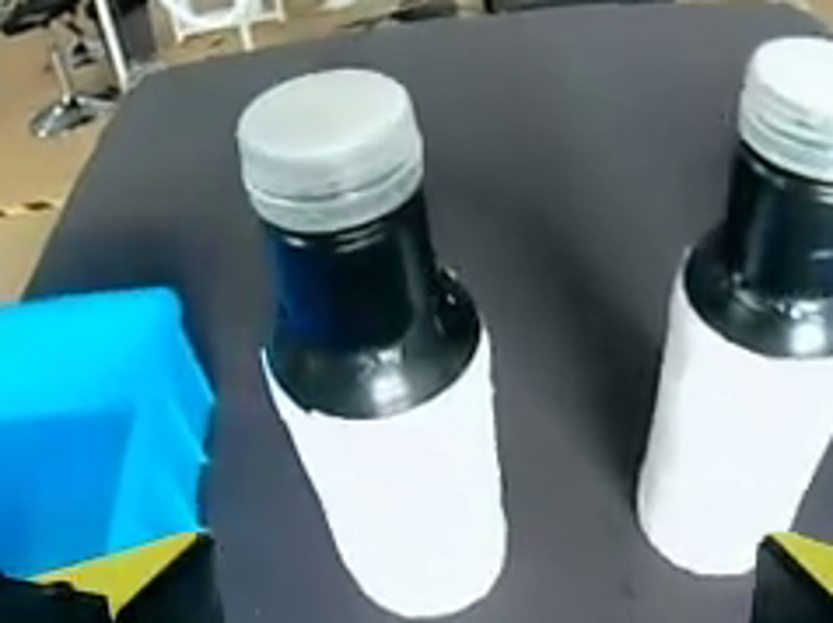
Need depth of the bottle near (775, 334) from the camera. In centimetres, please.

Approximately 18.7 centimetres.

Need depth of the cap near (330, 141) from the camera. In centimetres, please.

Approximately 14.1 centimetres.

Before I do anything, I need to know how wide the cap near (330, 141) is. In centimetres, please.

It's about 3.7 centimetres across.

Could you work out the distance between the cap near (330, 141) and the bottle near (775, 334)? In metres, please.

roughly 0.121 metres

